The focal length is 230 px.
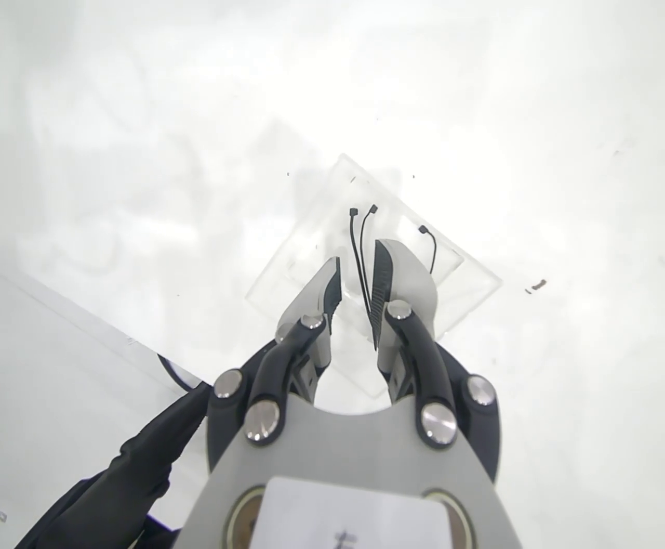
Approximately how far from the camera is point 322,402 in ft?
0.604

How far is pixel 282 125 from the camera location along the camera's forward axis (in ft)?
0.459

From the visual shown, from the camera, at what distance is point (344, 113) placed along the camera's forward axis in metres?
0.133

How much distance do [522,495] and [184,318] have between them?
11.60 inches

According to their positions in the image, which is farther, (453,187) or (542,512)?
(542,512)

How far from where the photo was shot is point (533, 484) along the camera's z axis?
17.0cm

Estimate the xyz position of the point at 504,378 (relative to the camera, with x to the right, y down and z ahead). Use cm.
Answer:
(10.1, 8.1, 15.4)

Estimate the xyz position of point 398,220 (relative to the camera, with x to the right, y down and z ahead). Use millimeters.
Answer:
(28, -22, 142)

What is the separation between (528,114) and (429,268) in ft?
0.309

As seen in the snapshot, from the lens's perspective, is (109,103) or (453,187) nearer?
(453,187)

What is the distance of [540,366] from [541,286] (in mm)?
54

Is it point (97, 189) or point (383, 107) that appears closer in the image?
point (383, 107)

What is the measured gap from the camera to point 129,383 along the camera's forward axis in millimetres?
1212

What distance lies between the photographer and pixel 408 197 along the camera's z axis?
0.138 meters

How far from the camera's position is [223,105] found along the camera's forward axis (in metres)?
0.143

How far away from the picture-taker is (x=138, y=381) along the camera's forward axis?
3.918 ft

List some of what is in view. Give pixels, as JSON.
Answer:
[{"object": "clear tray", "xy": [470, 291]}]

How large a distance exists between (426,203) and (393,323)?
0.083 m
